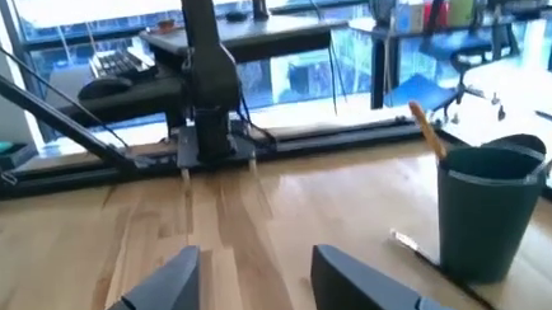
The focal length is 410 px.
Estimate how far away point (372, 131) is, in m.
0.697
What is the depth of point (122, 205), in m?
0.590
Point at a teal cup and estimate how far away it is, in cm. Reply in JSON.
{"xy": [489, 220], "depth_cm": 33.1}
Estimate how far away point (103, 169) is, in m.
0.683
